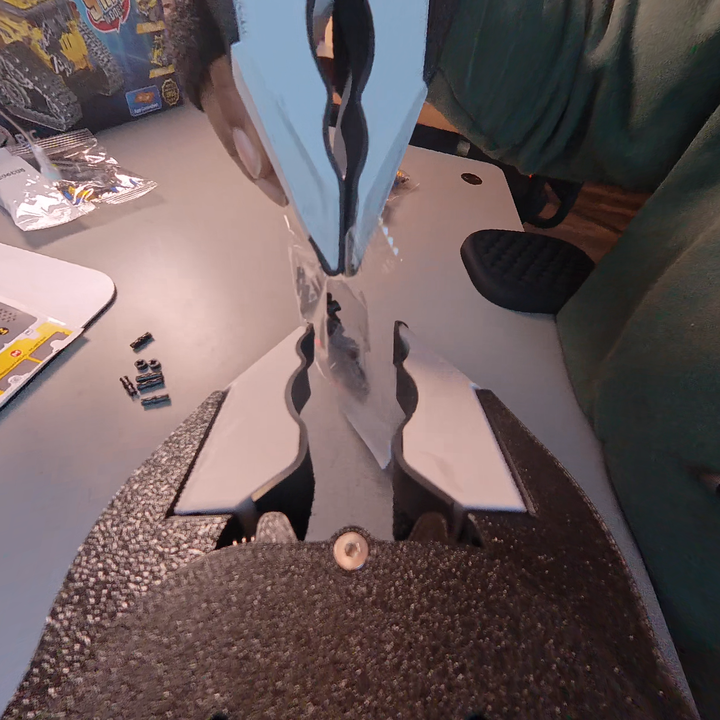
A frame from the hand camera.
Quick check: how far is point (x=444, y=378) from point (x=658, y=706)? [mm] 73
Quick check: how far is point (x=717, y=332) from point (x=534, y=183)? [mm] 907
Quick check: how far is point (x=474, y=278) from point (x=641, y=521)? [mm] 247
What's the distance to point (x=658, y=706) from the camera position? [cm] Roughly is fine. 4
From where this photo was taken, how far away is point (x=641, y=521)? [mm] 203
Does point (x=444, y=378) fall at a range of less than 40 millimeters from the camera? nope
